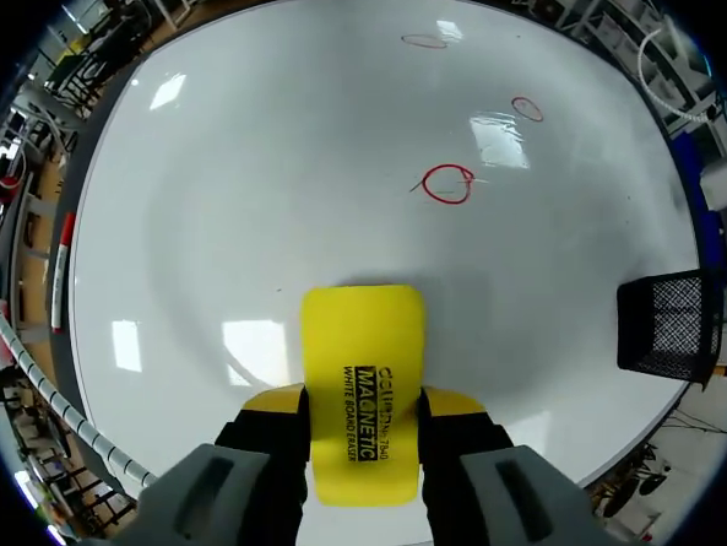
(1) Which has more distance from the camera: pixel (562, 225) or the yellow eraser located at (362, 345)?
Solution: Pixel (562, 225).
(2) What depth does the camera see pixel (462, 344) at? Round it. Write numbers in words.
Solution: Thirteen centimetres.
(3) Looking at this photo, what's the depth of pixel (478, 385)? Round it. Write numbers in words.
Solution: Thirteen centimetres.
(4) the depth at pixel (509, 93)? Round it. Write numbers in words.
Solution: Fifteen centimetres.
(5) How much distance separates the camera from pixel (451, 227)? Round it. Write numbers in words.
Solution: Fourteen centimetres.
